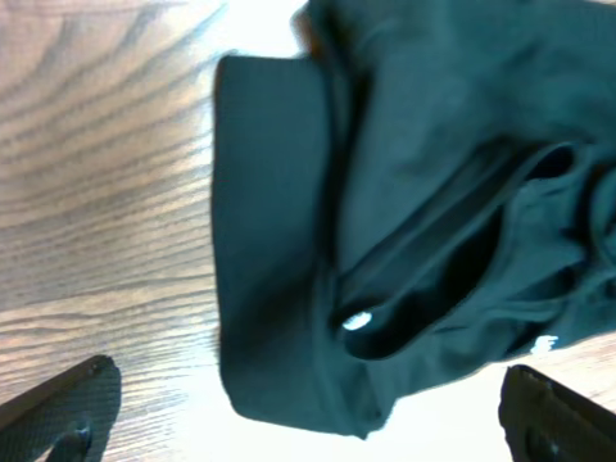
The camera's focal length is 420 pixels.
The surface at column 534, row 394 is at a depth of 8.1 centimetres.
The depth of the surface at column 289, row 258 is 21.6 centimetres.
Relative to the camera, the surface at column 86, row 393 sits at a depth of 8.2 centimetres.
